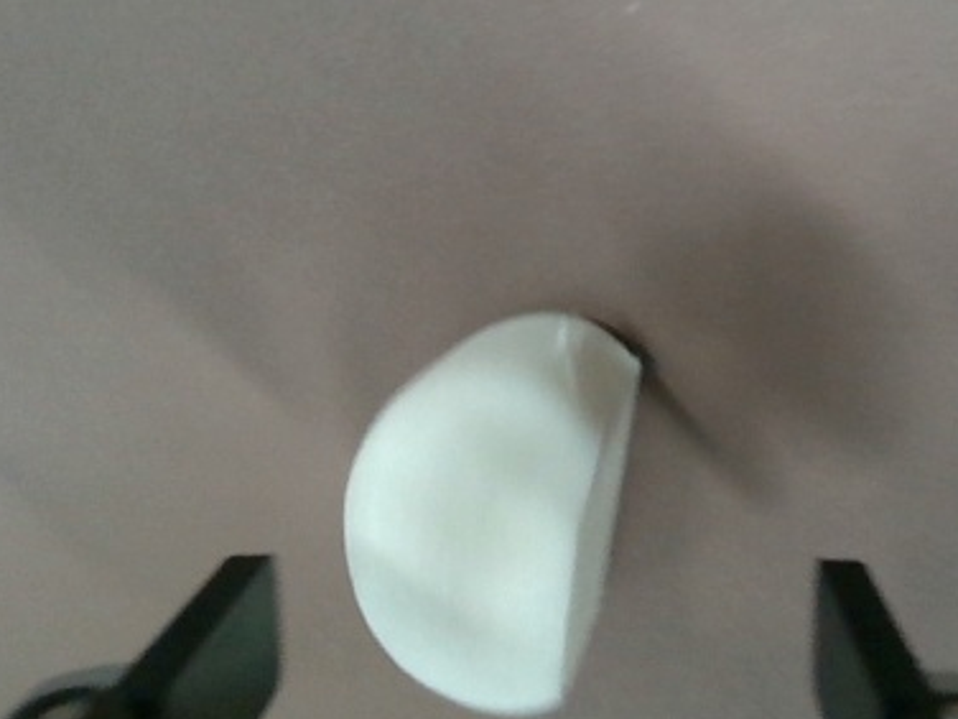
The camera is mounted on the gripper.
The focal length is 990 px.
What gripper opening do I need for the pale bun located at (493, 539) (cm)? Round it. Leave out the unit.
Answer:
5
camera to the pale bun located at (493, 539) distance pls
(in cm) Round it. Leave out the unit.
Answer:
16
